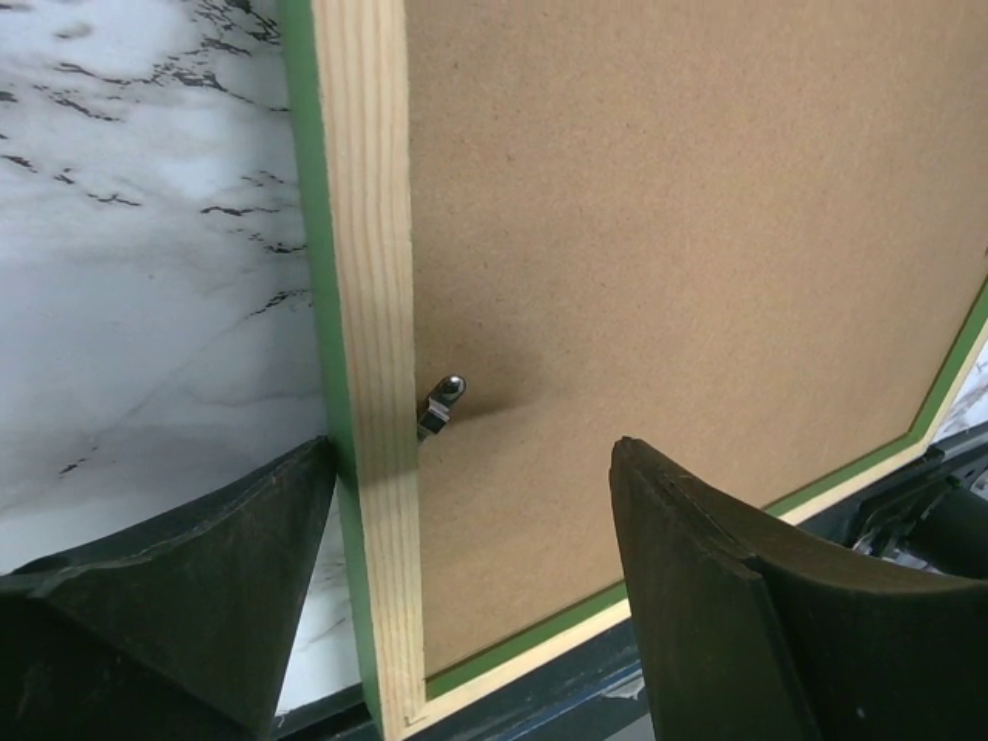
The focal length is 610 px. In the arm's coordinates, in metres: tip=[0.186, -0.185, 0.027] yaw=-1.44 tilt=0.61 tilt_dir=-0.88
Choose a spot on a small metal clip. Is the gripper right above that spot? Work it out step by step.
Small metal clip: at (434, 412)
Spot straight below the gripper: (449, 428)
Offset right in the image ≈ -0.006 m
Offset up in the image ≈ 0.010 m
Image right, in the arm's axes = (cos(yaw), sin(yaw)) = (cos(-1.44), sin(-1.44)) = (0.130, -0.991)
Image up, in the arm's axes = (-sin(yaw), cos(yaw)) = (0.991, 0.130)
Move = offset right · image right + offset up · image up = -0.006 · (0.130, -0.991) + 0.010 · (0.991, 0.130) = (0.009, 0.007) m
New position = tip + move = (0.186, -0.185) + (0.009, 0.007) = (0.195, -0.178) m
Length of the move = √(0.009² + 0.007²) = 0.011 m
Lined up (within 0.02 m)? 0.011 < 0.02, so yes
